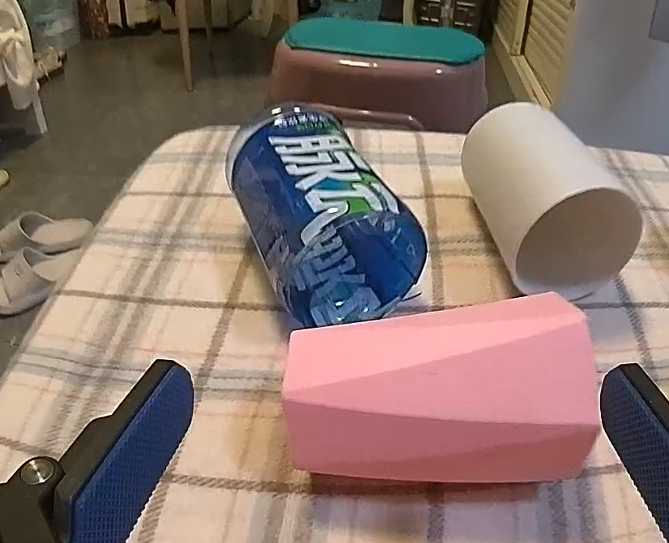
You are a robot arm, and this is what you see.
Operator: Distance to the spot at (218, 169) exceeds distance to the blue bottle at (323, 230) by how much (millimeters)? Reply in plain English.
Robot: 148 mm more distance.
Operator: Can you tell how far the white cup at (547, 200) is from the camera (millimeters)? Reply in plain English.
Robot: It's roughly 197 mm from the lens.
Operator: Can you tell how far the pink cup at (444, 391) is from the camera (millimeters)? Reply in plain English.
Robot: Estimated at 139 mm.
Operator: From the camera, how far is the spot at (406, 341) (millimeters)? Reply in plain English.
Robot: Close to 151 mm.
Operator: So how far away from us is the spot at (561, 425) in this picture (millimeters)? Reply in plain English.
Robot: Around 129 mm.
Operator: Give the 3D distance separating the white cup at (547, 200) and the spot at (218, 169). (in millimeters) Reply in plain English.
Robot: ~220 mm
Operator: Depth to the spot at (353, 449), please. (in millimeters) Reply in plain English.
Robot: Roughly 147 mm from the viewpoint.
